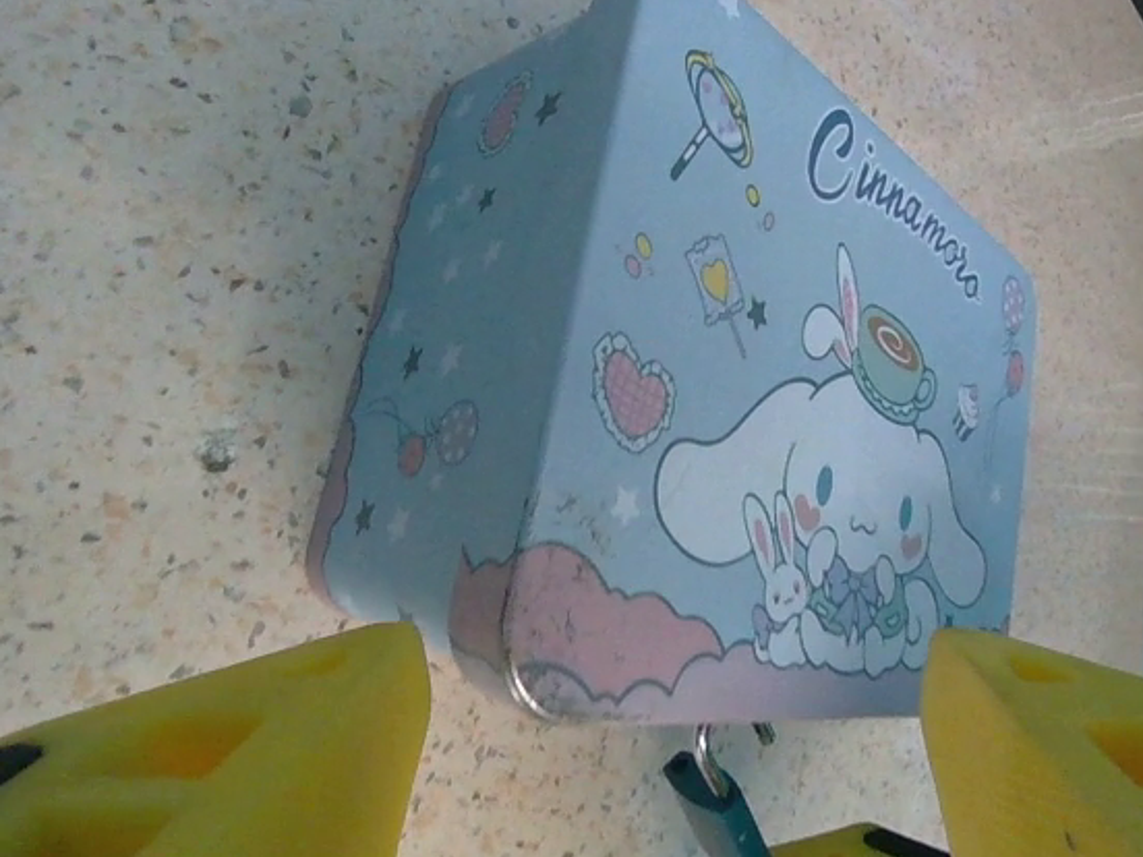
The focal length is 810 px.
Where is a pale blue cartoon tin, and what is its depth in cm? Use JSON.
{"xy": [678, 464], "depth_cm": 13.4}
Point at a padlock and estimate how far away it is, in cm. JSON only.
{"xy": [711, 798], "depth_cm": 18.9}
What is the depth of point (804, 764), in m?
0.281
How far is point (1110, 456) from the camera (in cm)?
53.4
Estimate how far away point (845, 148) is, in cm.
17.1
